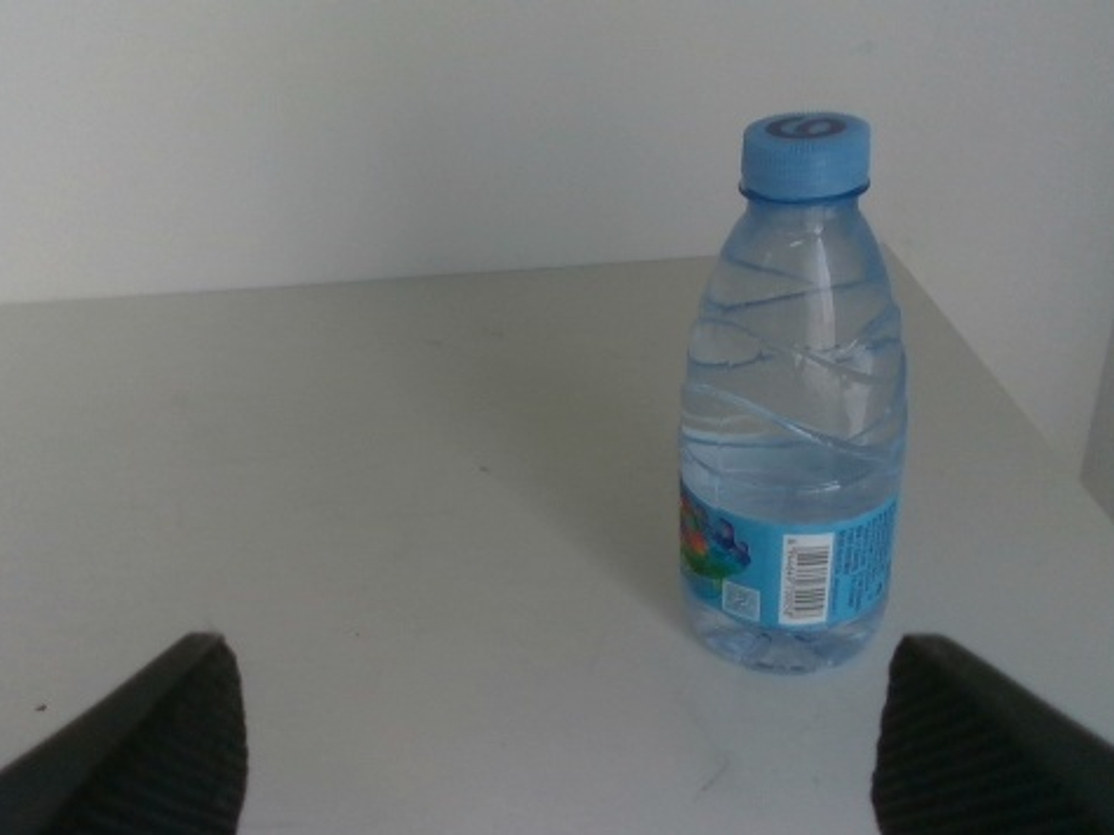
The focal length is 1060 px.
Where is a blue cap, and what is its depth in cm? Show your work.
Location: (805, 153)
Edge pixels: (742, 157), (871, 157)
Apparent size = 871 − 742 = 129 px
Actual size ≈ 3.2 cm
Distance = focal length × actual size / apparent size = 1060 × 3.2 / 129 = 26.3 cm
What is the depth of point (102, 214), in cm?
61.6
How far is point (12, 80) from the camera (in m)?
0.575
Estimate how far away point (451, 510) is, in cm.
43.2
